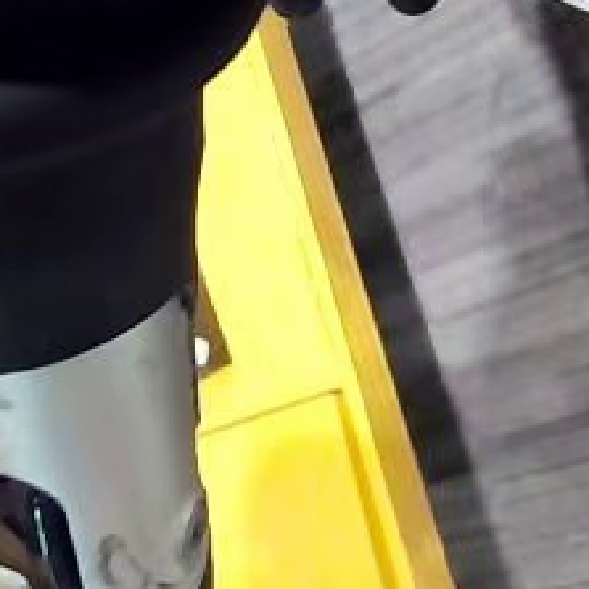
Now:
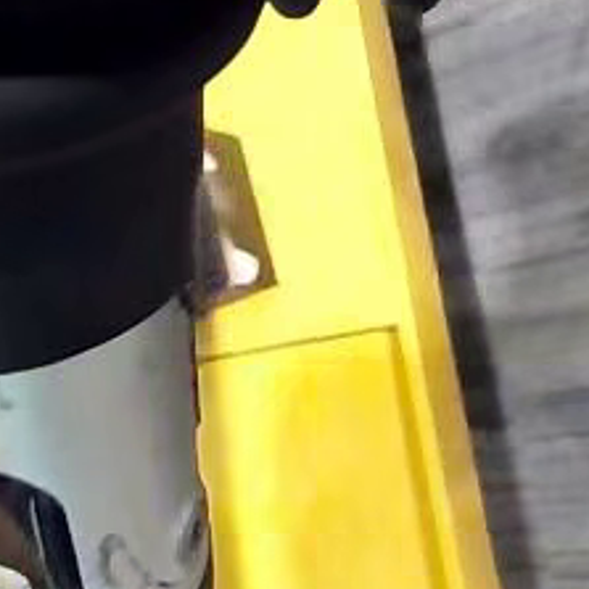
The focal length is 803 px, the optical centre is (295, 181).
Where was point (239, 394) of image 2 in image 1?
[204, 472]
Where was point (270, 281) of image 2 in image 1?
[225, 360]
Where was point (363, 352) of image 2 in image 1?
[313, 417]
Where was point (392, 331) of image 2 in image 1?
[338, 394]
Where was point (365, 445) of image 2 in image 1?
[323, 505]
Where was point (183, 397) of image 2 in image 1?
on the gripper
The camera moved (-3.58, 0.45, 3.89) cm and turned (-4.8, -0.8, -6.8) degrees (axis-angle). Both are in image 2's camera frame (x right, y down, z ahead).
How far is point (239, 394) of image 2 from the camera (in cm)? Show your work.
Match in image 1: (204, 472)
Lens distortion: small
With the camera's turn undone = (204, 472) rotated by (4.8, 0.8, 6.8) degrees = (189, 386)
Disparity in x = 189 - 239 = -50 px
Pixels from centre = 189 - 295 = -106 px
Depth = (focal length · move right - pixels from centre · move ahead) / disparity = (803 · (-3.58) - (-106) · 3.89) / (-50) = (-2874.74 - (-412.34)) / (-50) = -2462.4 / (-50) = 49.2 cm
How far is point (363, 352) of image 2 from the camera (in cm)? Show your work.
Match in image 1: (313, 417)
Lens distortion: small
With the camera's turn undone = (313, 417) rotated by (4.8, 0.8, 6.8) degrees = (300, 347)
Disparity in x = 300 - 363 = -63 px
Pixels from centre = 300 - 295 = 5 px
Depth = (focal length · move right - pixels from centre · move ahead) / disparity = (803 · (-3.58) - 5 · 3.89) / (-63) = (-2874.74 - 19.45) / (-63) = -2894.19 / (-63) = 45.9 cm
